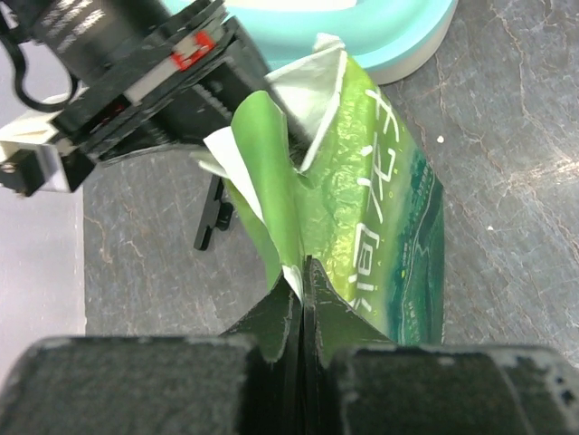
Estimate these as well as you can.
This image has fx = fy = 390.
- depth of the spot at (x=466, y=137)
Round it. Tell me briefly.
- Close to 14 inches.
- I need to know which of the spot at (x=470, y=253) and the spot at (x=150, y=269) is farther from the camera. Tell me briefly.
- the spot at (x=150, y=269)
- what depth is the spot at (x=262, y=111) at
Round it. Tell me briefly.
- I'd say 6 inches.
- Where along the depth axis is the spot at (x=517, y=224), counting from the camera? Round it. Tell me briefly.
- I'd say 13 inches.
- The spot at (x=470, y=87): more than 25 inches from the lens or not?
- no
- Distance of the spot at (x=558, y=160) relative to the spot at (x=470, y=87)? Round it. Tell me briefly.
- Straight line: 4 inches.
